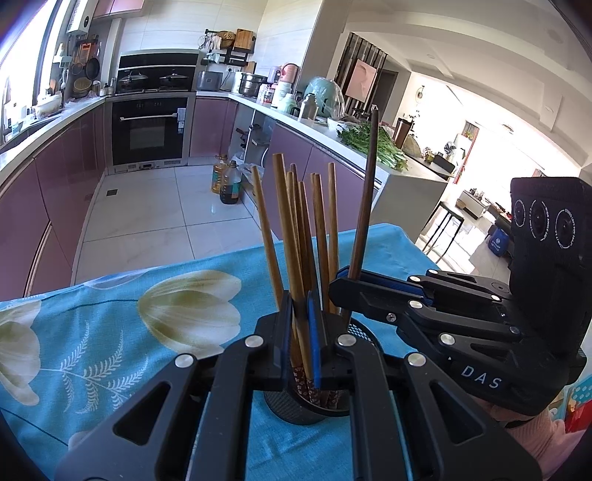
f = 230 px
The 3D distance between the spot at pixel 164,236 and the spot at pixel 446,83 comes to 483 cm.
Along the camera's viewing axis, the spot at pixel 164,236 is 128 cm out.
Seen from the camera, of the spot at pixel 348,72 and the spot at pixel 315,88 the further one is the spot at pixel 348,72.
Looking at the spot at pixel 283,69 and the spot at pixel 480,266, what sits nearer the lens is the spot at pixel 283,69.
